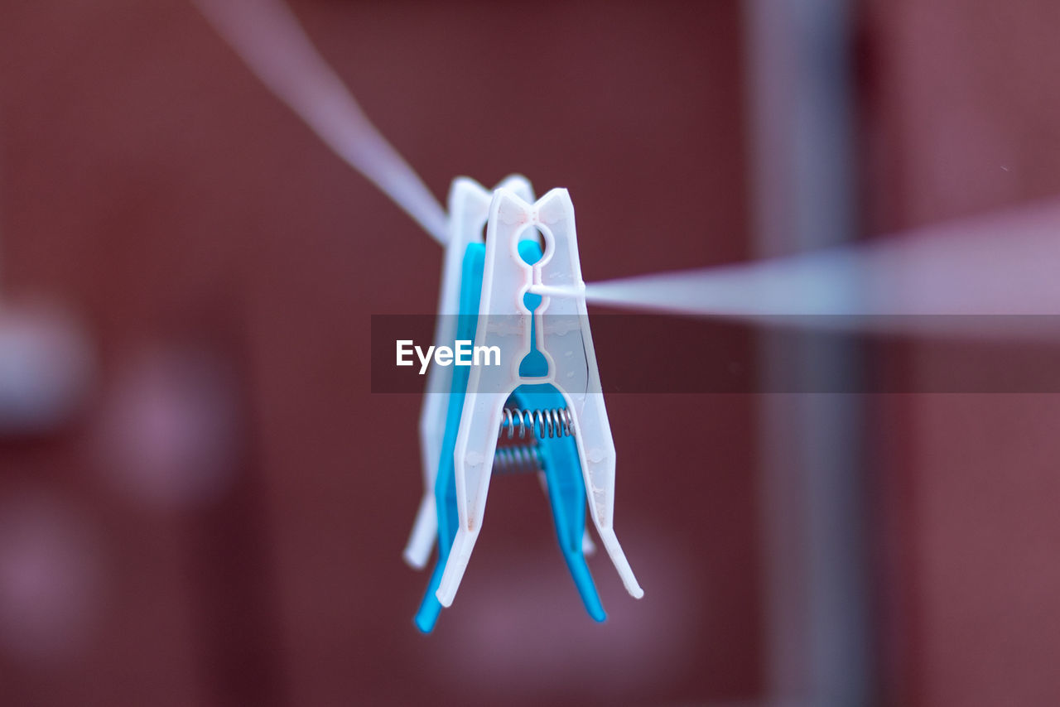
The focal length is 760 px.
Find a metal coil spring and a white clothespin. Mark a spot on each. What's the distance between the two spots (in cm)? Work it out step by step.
Metal coil spring: pixel (537, 422), depth ≈ 13.1 cm
White clothespin: pixel (507, 375), depth ≈ 13.0 cm
Difference across the image ≈ 1.0 cm
Depth difference = 13.1 - 13.0 = 0.1 cm
Distance = √(difference across the image² + depth difference²) = √(1.0² + 0.1²) = 1.0 cm
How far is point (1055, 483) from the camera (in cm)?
18.6
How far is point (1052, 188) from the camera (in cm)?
17.9
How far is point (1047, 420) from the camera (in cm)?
19.0
